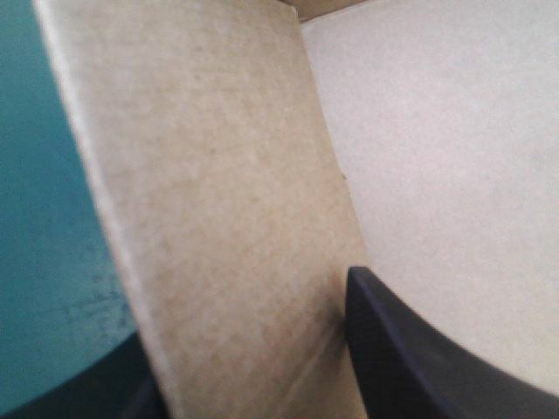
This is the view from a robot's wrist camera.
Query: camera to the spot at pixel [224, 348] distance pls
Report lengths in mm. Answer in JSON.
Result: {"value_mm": 77}
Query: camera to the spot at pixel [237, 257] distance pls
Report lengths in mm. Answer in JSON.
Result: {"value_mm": 86}
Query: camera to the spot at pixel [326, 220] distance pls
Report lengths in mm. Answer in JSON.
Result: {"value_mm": 134}
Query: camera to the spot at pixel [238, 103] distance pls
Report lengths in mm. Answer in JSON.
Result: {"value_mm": 101}
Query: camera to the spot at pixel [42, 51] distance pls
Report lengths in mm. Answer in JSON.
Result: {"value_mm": 174}
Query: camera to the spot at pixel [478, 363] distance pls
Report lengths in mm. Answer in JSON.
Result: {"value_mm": 72}
